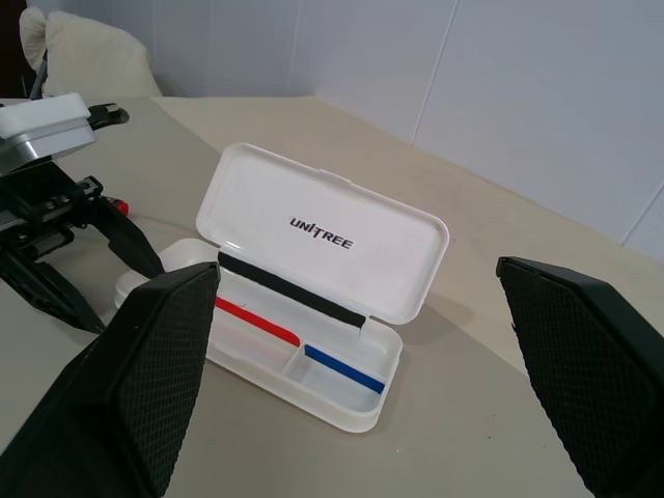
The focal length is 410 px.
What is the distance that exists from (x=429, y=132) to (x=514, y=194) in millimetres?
200

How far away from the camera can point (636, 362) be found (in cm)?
5.9

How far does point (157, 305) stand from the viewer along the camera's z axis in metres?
0.069

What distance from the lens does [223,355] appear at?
25.2cm

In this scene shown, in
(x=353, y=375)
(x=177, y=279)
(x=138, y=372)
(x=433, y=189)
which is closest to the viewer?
(x=138, y=372)

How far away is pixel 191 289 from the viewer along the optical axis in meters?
0.083

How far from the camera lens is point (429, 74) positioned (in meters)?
0.734

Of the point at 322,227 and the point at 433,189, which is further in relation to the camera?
the point at 433,189

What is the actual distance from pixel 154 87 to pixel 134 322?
1054 millimetres

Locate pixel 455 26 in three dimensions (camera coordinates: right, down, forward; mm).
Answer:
(218, -371, 680)

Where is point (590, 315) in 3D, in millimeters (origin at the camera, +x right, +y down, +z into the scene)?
(45, 12, 68)

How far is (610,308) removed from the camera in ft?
0.223

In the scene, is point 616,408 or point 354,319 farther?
point 354,319

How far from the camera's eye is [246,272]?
306 millimetres

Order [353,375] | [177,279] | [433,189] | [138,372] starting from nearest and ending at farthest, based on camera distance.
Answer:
[138,372], [177,279], [353,375], [433,189]

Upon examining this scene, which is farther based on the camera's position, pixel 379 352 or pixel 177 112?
pixel 177 112

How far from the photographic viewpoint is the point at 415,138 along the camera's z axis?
2.575 feet

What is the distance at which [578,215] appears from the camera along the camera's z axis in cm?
62.5

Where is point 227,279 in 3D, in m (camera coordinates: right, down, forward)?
(-0.077, 0.025, 0.319)

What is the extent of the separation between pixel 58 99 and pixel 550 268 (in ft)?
0.728

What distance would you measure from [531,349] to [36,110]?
21.9cm

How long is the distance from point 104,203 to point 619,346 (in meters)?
0.289

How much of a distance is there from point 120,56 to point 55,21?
0.474ft
